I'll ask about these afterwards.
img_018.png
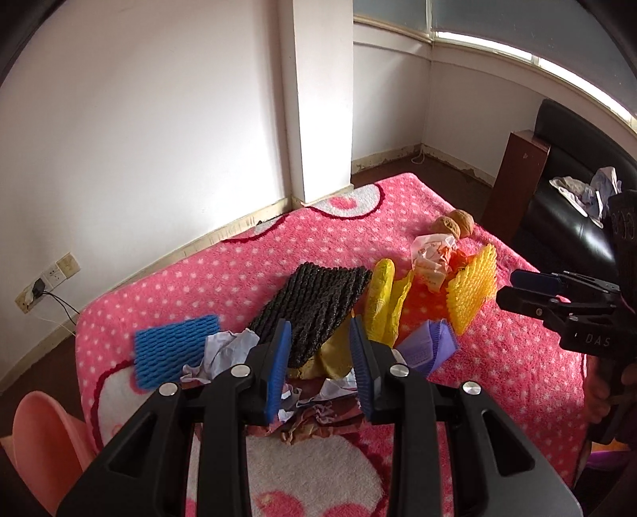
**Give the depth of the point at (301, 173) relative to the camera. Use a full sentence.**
From the lens, the point at (301, 173) is about 964 mm away.

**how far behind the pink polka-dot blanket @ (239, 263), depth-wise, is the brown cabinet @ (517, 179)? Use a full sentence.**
The brown cabinet @ (517, 179) is more remote from the camera than the pink polka-dot blanket @ (239, 263) by 453 mm.

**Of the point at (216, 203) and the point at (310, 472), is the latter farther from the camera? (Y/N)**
N

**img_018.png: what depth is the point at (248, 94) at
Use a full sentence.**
The depth of the point at (248, 94) is 701 mm.

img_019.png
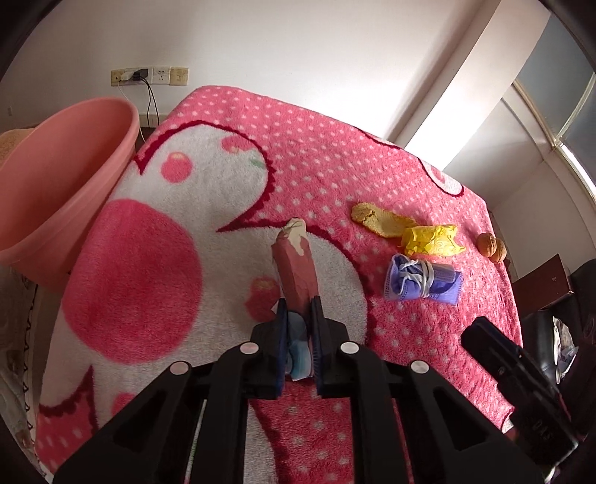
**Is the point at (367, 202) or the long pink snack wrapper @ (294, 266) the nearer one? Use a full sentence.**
When the point at (367, 202) and the long pink snack wrapper @ (294, 266) are compared by distance to the camera, the closer is the long pink snack wrapper @ (294, 266).

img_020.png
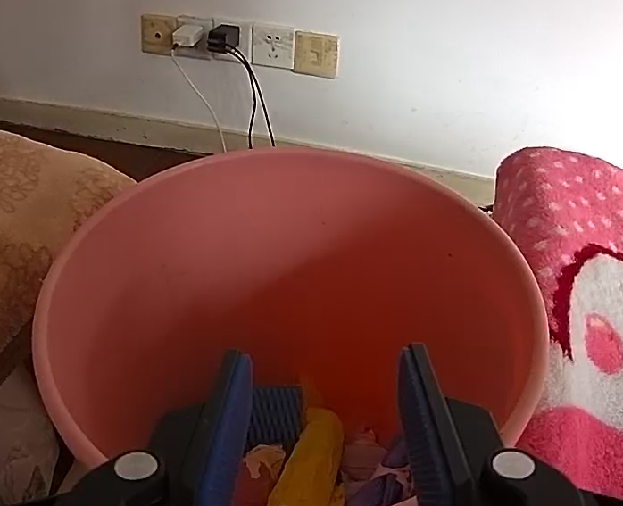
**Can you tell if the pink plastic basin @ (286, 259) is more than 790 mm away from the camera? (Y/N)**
N

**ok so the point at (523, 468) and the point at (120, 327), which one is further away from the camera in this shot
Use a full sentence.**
In terms of distance to the camera, between the point at (523, 468) and the point at (120, 327) the larger belongs to the point at (120, 327).

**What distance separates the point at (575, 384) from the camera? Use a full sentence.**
The camera is separated from the point at (575, 384) by 215 mm.

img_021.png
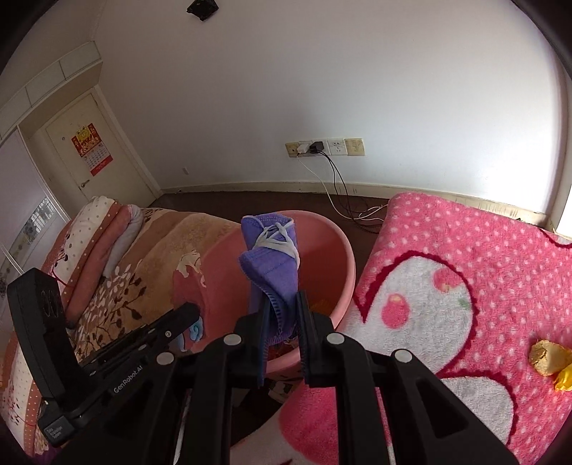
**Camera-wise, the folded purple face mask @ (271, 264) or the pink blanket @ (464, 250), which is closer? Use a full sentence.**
Looking at the folded purple face mask @ (271, 264) and the pink blanket @ (464, 250), what sits nearer the lens is the folded purple face mask.

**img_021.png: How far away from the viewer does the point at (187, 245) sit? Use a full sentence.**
The point at (187, 245) lies at roughly 370 mm from the camera.

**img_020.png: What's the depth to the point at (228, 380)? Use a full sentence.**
From where the picture was taken, the point at (228, 380) is about 109 mm away.

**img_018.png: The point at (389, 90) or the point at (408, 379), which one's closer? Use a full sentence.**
Comparing how far the point at (408, 379) and the point at (389, 90) are from the camera, the nearer is the point at (408, 379).

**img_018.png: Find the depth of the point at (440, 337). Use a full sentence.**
The point at (440, 337) lies at roughly 172 mm from the camera.

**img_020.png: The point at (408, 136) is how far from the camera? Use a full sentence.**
In camera coordinates, the point at (408, 136) has a depth of 1086 mm.

